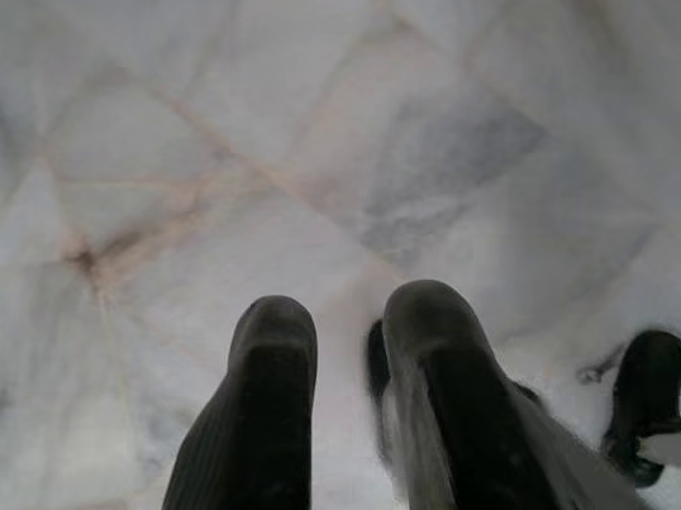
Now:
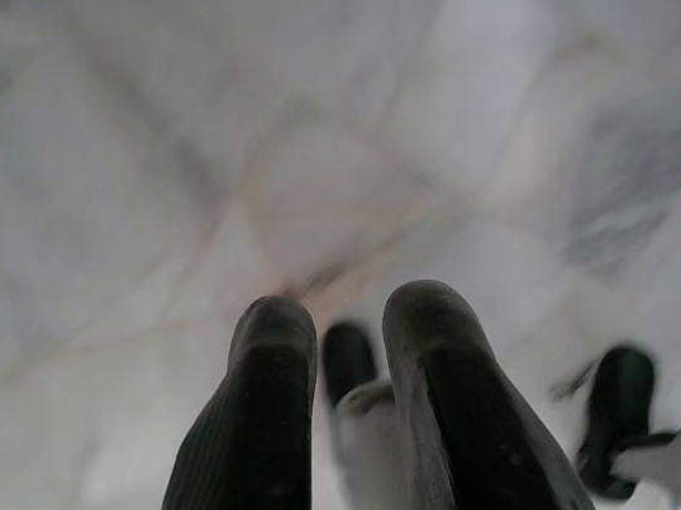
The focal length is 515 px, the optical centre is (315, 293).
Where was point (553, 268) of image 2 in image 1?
[349, 251]
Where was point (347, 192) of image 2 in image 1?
[148, 160]
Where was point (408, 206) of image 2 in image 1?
[207, 178]
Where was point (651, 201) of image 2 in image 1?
[450, 192]
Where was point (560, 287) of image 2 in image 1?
[354, 271]
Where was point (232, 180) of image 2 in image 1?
[36, 139]
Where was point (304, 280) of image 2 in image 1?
[102, 243]
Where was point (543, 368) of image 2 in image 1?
[334, 351]
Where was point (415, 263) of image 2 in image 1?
[212, 236]
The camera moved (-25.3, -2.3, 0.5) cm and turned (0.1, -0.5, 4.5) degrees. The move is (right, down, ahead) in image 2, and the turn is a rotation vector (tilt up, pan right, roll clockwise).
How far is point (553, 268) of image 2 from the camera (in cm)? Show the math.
Same point in image 1: (349, 251)
Lens distortion: small
Corrected for the turn = (349, 251) rotated by (-0.1, 0.5, -4.5) degrees = (350, 249)
Disparity in x = 350 − 553 = -203 px
Pixels from centre = 350 − 315 = 35 px
Depth = (focal length × move right − pixels from centre × move ahead) ÷ disparity = (515 × (-25.3) − 35 × 0.5) ÷ (-203) = (-13029.5 − 17.5) ÷ (-203) = -13047 ÷ (-203) = 64.3 cm
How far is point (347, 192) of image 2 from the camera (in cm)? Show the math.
Same point in image 1: (148, 160)
Lens distortion: small
Corrected for the turn = (148, 160) rotated by (-0.1, 0.5, -4.5) degrees = (143, 175)
Disparity in x = 143 − 347 = -204 px
Pixels from centre = 143 − 315 = -172 px
Depth = (focal length × move right − pixels from centre × move ahead) ÷ disparity = (515 × (-25.3) − (-172) × 0.5) ÷ (-204) = (-13029.5 − (-86)) ÷ (-204) = -12943.5 ÷ (-204) = 63.4 cm
